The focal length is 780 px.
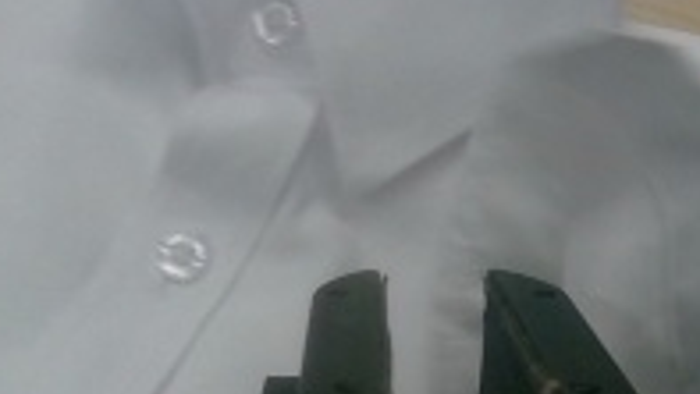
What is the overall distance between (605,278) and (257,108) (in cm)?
8.1

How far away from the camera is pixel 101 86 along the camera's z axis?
18.2cm

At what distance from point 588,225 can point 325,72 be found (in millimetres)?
61

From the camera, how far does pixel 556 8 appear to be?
17.1cm

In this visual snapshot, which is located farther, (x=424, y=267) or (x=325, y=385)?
(x=424, y=267)

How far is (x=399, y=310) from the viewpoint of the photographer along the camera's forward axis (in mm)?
148

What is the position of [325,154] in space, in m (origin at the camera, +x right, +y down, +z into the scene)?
(-0.005, -0.009, 0.167)

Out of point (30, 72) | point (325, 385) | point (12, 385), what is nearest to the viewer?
point (325, 385)

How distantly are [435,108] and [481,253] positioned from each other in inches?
1.27

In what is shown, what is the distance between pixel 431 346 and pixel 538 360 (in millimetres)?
62

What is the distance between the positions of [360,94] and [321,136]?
0.015m

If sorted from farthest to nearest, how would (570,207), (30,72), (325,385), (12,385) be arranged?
(30,72), (570,207), (12,385), (325,385)

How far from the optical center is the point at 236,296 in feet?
0.494

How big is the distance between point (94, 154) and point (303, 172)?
4.8 cm

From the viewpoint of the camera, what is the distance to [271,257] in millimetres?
158

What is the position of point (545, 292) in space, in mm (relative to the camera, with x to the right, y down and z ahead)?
(25, 12, 96)

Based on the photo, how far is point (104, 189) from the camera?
0.558ft

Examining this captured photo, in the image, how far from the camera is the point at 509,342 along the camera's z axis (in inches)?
3.42

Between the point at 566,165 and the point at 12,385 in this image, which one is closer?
the point at 12,385

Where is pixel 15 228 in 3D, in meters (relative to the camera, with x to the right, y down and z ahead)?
(-0.070, 0.007, 0.164)

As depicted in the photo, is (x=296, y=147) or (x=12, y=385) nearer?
(x=12, y=385)

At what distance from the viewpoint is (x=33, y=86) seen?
0.183 meters

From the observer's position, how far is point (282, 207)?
6.44 inches
